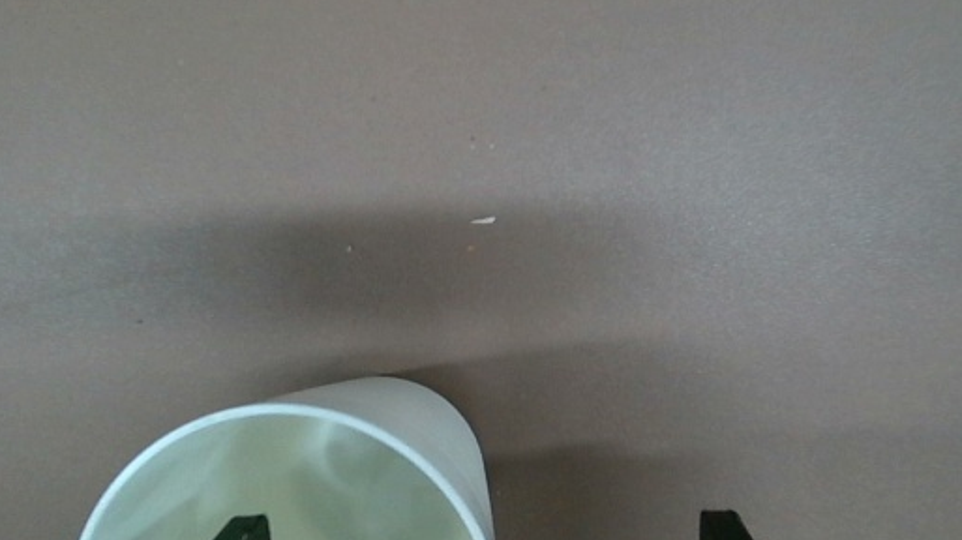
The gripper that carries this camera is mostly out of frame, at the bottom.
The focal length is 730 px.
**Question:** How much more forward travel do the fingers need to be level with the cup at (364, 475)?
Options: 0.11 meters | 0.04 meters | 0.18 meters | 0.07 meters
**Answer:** 0.04 meters

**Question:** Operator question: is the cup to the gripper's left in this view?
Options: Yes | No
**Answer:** Yes

